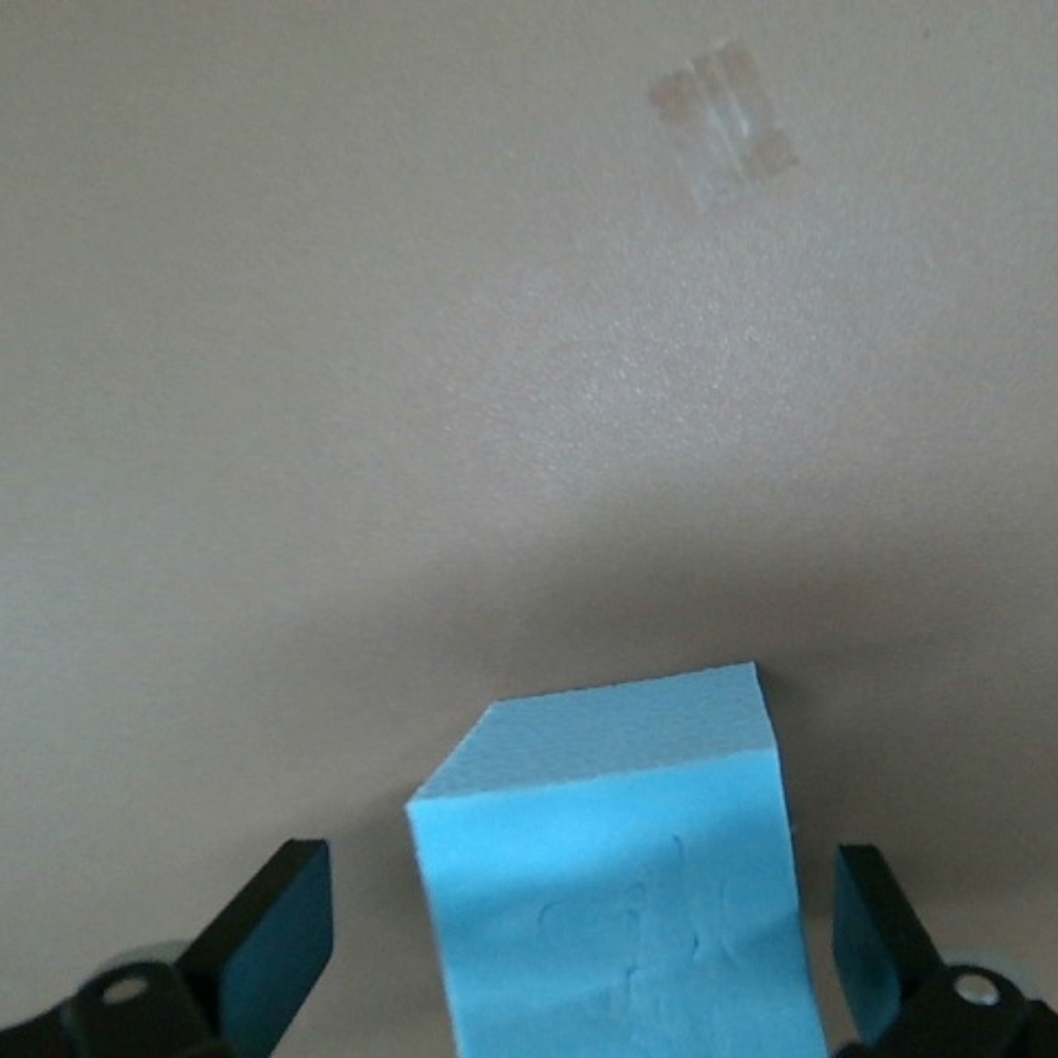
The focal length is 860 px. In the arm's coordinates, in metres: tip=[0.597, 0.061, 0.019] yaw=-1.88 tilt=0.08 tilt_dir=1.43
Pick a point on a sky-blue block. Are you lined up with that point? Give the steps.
Sky-blue block: pixel (605, 860)
Spot straight below the gripper: (585, 861)
Error right in the picture ≈ 0.008 m
Error up in the picture ≈ 0.017 m
Picture right, in the arm's axes = (cos(yaw), sin(yaw)) = (cos(-1.88), sin(-1.88)) = (-0.304, -0.953)
Picture up, in the arm's axes = (-sin(yaw), cos(yaw)) = (0.953, -0.304)
Move = error right · picture right + error up · picture up = 0.008 · (-0.304, -0.953) + 0.017 · (0.953, -0.304) = (0.014, -0.013) m
New position = tip + move = (0.597, 0.061) + (0.014, -0.013) = (0.611, 0.048) m
Length of the move = √(0.014² + (-0.013)²) = 0.019 m
Lined up (within 0.02 m)? 0.019 < 0.02, so yes
